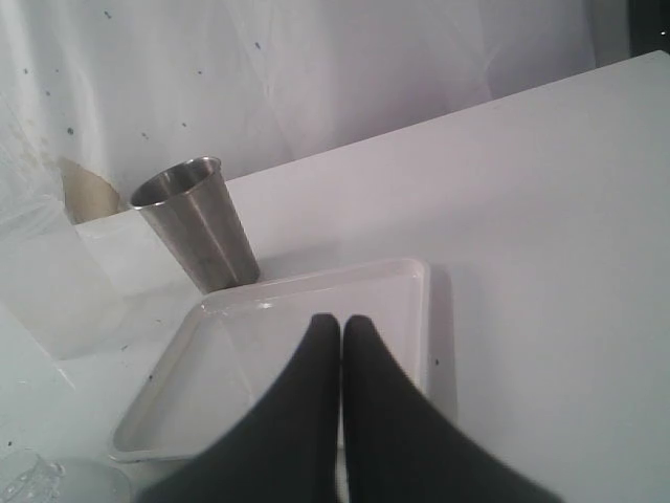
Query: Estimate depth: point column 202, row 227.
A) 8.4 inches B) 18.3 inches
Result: B) 18.3 inches
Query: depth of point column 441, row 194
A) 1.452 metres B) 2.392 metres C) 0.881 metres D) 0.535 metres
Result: D) 0.535 metres
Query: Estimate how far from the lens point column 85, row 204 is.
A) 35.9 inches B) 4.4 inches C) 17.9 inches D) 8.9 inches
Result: A) 35.9 inches
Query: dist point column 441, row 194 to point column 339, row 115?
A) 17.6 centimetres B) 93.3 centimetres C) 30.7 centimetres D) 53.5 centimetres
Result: C) 30.7 centimetres
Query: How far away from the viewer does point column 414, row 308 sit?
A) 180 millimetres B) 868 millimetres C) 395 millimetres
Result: C) 395 millimetres
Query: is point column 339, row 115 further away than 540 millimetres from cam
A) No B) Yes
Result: B) Yes
